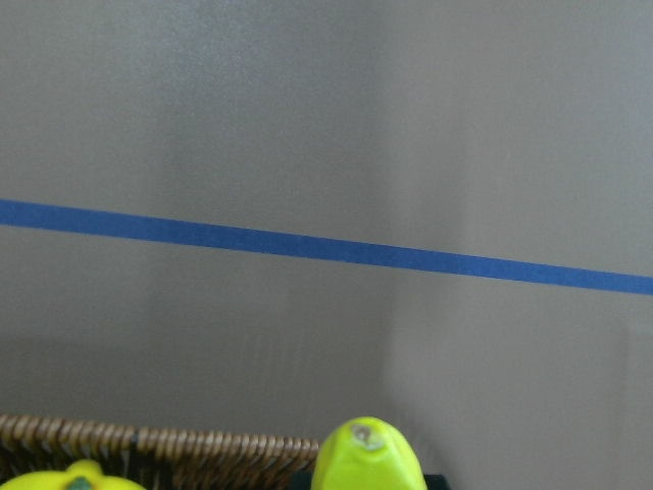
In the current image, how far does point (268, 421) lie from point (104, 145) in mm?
140

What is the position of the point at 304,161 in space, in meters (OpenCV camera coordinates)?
(-0.010, -0.038, 0.221)

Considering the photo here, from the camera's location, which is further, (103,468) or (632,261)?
(632,261)

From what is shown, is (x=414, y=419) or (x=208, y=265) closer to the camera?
(x=208, y=265)

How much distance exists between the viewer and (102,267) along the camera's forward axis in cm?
19.8

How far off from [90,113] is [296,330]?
5.09 inches

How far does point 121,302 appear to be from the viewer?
19.9 centimetres

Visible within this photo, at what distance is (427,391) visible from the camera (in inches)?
9.19

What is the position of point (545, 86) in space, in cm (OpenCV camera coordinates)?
(11.9, -8.5, 25.5)

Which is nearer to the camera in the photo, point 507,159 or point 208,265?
point 208,265

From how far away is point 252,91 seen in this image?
216mm

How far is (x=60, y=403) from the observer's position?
7.55 inches

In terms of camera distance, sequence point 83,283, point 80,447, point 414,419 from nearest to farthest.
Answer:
point 80,447 < point 83,283 < point 414,419

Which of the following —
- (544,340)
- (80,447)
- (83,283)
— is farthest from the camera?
(544,340)

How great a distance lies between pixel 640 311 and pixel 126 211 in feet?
0.91

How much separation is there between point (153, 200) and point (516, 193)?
18.1 cm

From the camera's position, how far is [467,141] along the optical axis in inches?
9.55

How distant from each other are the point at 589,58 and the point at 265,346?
237 mm

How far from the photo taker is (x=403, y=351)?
23.1 centimetres

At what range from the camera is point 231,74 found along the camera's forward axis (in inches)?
8.42

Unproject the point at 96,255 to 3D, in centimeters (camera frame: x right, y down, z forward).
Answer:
(-9.7, 0.5, 19.8)

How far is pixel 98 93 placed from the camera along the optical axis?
0.655ft

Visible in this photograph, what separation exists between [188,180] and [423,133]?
0.12 meters
